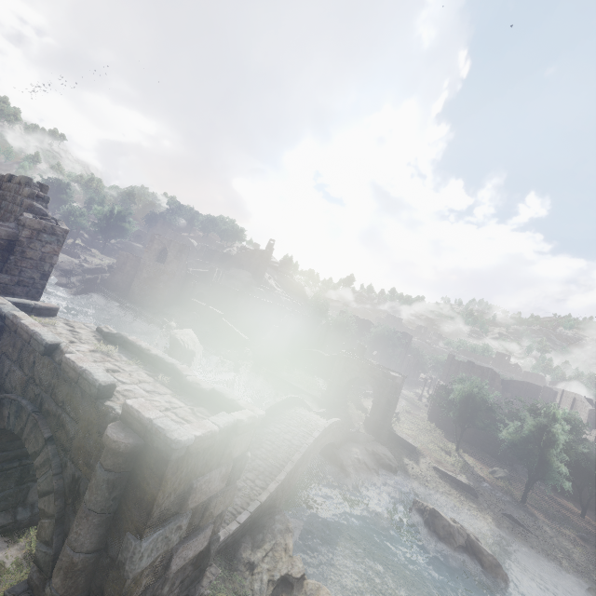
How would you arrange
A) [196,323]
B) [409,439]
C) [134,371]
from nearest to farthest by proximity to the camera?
1. [134,371]
2. [409,439]
3. [196,323]

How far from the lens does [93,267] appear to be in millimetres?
51125

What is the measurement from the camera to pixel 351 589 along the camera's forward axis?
1402cm

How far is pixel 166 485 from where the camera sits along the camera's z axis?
15.0ft

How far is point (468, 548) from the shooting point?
1870cm

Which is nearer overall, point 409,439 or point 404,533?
point 404,533

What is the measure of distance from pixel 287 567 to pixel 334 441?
35.1 ft

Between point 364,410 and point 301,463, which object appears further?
point 364,410

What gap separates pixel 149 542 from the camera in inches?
177

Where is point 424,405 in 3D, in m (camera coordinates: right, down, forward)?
(24.52, 20.90, 57.91)

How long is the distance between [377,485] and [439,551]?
5830 mm

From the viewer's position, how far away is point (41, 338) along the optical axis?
6402 millimetres

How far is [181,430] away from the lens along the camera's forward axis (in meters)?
4.70

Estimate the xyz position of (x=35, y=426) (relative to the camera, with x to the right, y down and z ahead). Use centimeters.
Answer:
(-526, 257, 598)

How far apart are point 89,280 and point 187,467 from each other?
54.1m

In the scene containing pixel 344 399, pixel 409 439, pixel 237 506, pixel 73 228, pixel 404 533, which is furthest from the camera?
pixel 73 228

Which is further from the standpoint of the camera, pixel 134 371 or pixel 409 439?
pixel 409 439

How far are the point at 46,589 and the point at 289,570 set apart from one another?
10.0 meters

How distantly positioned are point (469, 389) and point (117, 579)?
126ft

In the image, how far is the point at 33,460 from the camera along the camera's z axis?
5.81 meters

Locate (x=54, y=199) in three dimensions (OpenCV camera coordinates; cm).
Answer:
(-6267, -2528, 7669)

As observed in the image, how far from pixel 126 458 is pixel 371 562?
18.0 m

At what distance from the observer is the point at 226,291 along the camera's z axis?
58062 millimetres
